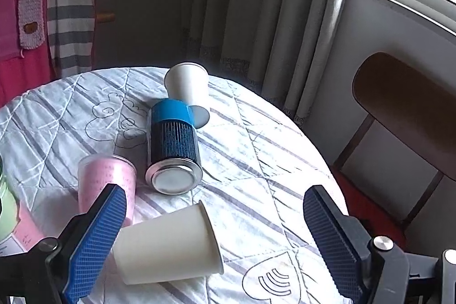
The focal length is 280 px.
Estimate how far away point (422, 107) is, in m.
0.549
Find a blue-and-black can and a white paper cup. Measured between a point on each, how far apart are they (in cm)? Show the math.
Blue-and-black can: at (174, 171), depth ≈ 28.7 cm
White paper cup: at (172, 246), depth ≈ 20.1 cm
Difference across the image ≈ 4.6 cm
Depth difference = 28.7 − 20.1 = 8.6 cm
Distance = √(difference across the image² + depth difference²) = √(4.6² + 8.6²) = 9.8 cm
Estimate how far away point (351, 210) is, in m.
0.664
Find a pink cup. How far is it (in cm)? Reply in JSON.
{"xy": [99, 171], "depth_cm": 25.7}
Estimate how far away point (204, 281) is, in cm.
22.9
